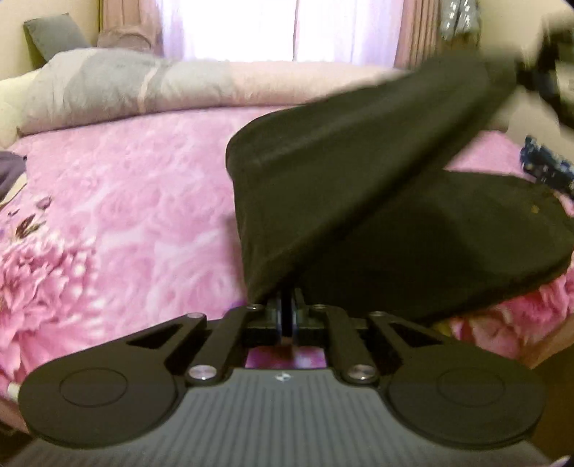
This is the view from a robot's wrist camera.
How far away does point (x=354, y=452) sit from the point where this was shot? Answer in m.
0.036

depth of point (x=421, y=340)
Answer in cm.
7.4

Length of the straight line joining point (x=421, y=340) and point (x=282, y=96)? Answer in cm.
74.4

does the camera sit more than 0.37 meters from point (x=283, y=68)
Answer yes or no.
Yes

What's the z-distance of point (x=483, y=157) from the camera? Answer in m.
0.559

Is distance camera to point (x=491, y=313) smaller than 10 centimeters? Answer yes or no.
No

